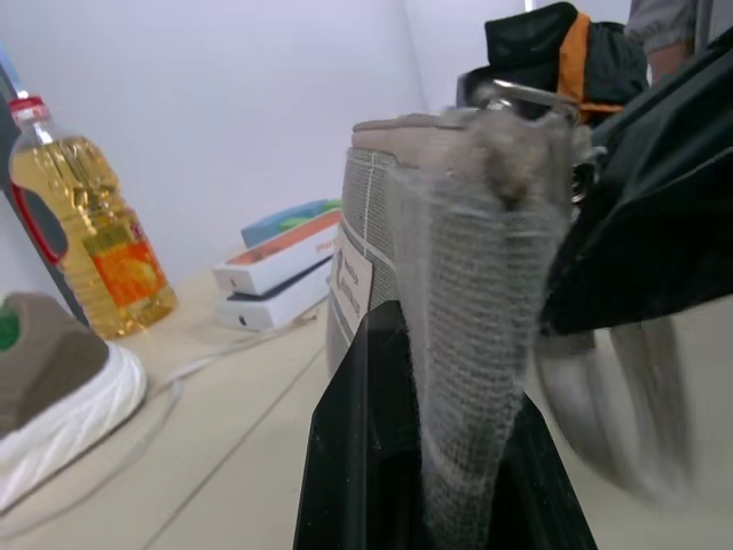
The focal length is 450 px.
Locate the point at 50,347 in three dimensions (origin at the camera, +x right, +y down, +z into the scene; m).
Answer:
(-0.203, 0.046, 0.292)

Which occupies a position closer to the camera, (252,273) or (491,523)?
(491,523)

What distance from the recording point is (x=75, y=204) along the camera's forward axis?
1.527ft

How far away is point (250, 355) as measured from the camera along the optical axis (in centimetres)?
36.3

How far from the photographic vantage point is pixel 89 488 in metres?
0.261

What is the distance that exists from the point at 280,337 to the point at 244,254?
0.123m

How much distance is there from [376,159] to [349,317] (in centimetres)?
4.8

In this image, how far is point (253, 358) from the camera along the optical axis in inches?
14.10

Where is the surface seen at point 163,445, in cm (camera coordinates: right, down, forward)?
(-12.5, 10.5, 28.1)

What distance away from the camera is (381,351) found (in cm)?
6.8

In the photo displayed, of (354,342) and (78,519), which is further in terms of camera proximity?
(78,519)

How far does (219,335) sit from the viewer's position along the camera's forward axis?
0.427m

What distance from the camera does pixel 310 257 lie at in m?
0.435

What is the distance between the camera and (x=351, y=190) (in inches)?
5.53

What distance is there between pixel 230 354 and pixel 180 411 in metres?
0.071

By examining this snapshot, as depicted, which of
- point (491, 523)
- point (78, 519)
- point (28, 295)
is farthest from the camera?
point (28, 295)

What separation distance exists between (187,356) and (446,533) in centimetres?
37.9

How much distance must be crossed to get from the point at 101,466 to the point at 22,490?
0.039m

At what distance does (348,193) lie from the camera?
0.472 ft

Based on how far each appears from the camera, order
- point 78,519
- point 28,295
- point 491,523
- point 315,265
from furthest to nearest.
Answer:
point 315,265
point 28,295
point 78,519
point 491,523

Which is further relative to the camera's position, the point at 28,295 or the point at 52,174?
the point at 52,174

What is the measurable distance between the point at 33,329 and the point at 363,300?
28.1cm

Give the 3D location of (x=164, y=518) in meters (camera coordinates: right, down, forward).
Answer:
(-0.098, 0.119, 0.221)
